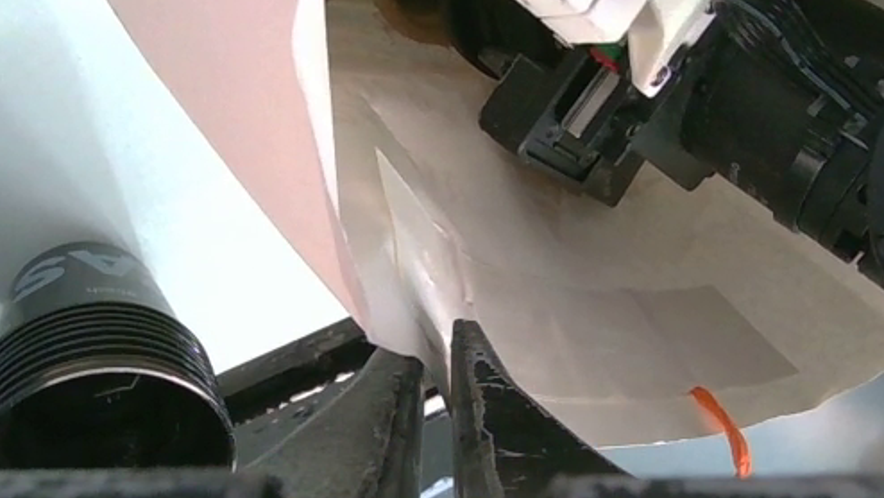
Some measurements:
**Question:** how far forward along the gripper's pointing direction is the paper bag located at 643,300 relative to the finger tips
A. 89 mm
B. 49 mm
C. 27 mm
D. 160 mm
**Answer:** B. 49 mm

**Question:** what sideways move puts the gripper in line with the paper bag located at 643,300?
A. right by 60 mm
B. left by 60 mm
**Answer:** A. right by 60 mm

